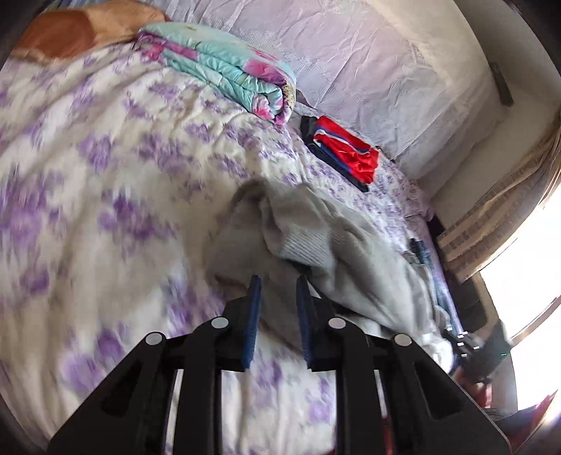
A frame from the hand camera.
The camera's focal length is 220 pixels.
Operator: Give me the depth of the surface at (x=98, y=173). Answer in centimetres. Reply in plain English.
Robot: Roughly 12.2 cm from the viewpoint.
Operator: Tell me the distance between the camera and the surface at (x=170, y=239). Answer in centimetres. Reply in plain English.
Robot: Depth: 14.0 cm.
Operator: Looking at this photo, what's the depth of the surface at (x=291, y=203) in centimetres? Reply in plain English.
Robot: I'd estimate 15.8 cm.
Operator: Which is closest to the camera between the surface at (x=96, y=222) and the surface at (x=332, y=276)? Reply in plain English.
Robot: The closer one is the surface at (x=96, y=222).
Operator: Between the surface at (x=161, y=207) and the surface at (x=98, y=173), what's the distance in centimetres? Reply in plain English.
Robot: Just about 6.4 cm.
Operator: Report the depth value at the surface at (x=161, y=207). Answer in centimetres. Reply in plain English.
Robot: That's 15.1 cm.
